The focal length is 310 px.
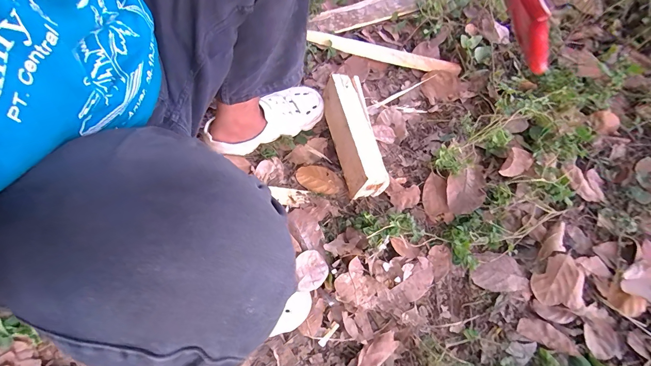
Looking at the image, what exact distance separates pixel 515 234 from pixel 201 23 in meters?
0.662

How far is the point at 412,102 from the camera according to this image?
816 millimetres

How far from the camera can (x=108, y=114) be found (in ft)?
0.967

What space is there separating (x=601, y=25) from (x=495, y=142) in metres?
0.636

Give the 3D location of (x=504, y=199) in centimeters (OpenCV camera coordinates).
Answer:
(37.8, 3.5, 65.9)

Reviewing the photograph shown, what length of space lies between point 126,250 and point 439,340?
1.848 ft

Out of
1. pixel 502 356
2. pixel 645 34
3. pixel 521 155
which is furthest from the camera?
pixel 645 34

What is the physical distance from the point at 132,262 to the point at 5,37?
0.163 m

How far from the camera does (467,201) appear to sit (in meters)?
0.654

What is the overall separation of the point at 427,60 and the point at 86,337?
2.918 feet

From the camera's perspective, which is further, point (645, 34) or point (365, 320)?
point (645, 34)

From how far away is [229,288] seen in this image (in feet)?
0.554

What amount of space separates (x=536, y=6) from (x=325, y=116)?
1.558ft

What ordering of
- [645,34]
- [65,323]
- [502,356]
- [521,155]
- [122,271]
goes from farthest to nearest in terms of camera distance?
[645,34]
[521,155]
[502,356]
[65,323]
[122,271]

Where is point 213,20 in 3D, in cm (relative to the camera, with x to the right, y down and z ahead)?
(-14.7, -21.3, 41.1)

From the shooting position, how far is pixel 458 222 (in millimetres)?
661

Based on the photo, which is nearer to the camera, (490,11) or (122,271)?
(122,271)

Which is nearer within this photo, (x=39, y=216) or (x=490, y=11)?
(x=39, y=216)

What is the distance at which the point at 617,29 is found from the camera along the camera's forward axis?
2.981 ft

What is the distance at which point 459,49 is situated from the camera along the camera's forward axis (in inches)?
33.45

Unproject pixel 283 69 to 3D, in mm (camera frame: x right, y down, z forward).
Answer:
(-78, -211, 582)

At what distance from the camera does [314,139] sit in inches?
29.15

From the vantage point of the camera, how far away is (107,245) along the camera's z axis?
161 millimetres
